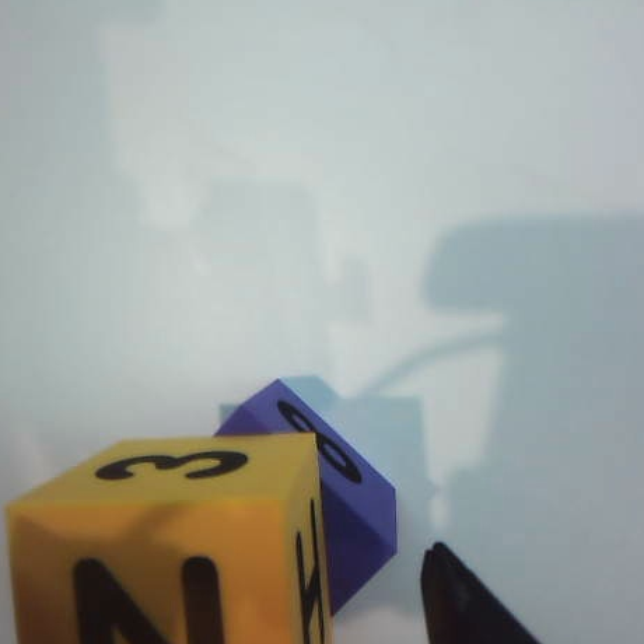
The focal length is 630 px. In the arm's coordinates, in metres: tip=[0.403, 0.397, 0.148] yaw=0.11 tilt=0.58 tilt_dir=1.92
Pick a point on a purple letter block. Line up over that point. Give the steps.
Purple letter block: at (357, 496)
Going straight down, the gripper lands at: (220, 543)
Offset right in the picture ≈ 0.021 m
Offset up in the picture ≈ -0.007 m, after correcting for the viewing angle (in raw pixels, the point is above the landing spot)
Picture right, in the arm's axes = (cos(yaw), sin(yaw)) = (cos(0.11), sin(0.11)) = (0.994, 0.110)
Picture up, in the arm's axes = (-sin(yaw), cos(yaw)) = (-0.110, 0.994)
Move = offset right · picture right + offset up · picture up = 0.021 · (0.994, 0.110) + (-0.007) · (-0.110, 0.994) = (0.022, -0.005) m
Target = tip + move = (0.403, 0.397) + (0.022, -0.005) = (0.425, 0.392) m
Distance to move = √(0.022² + (-0.005)²) = 0.023 m
Lined up to begin with (within 0.02 m)? 0.023 ≥ 0.02, so no
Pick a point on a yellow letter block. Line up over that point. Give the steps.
Yellow letter block: at (179, 545)
Going straight down, the gripper lands at: (220, 543)
Offset right in the picture ≈ -0.007 m
Offset up in the picture ≈ -0.001 m
Picture right, in the arm's axes = (cos(yaw), sin(yaw)) = (cos(0.11), sin(0.11)) = (0.994, 0.110)
Picture up, in the arm's axes = (-sin(yaw), cos(yaw)) = (-0.110, 0.994)
Move = offset right · picture right + offset up · picture up = -0.007 · (0.994, 0.110) + (-0.001) · (-0.110, 0.994) = (-0.007, -0.002) m
Target = tip + move = (0.403, 0.397) + (-0.007, -0.002) = (0.396, 0.395) m
Distance to move = √((-0.007)² + (-0.002)²) = 0.007 m
Lined up to begin with (within 0.02 m)? 0.007 < 0.02, so yes
